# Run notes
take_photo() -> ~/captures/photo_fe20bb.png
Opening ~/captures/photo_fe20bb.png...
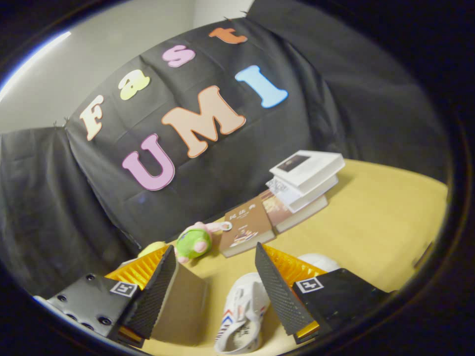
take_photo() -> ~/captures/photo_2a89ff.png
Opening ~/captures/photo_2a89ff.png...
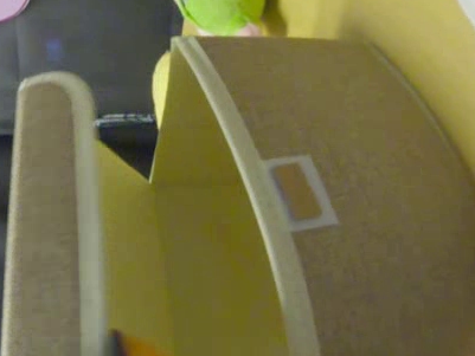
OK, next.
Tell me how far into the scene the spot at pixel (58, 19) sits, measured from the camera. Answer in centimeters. 70.8
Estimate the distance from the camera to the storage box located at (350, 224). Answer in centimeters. 16.7
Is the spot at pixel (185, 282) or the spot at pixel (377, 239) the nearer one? spot at pixel (377, 239)
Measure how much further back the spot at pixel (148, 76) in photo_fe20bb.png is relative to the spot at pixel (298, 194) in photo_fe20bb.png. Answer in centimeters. 27.3
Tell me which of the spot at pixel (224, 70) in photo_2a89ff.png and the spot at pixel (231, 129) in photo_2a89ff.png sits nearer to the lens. spot at pixel (231, 129) in photo_2a89ff.png
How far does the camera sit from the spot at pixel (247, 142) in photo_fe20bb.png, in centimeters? 79.3
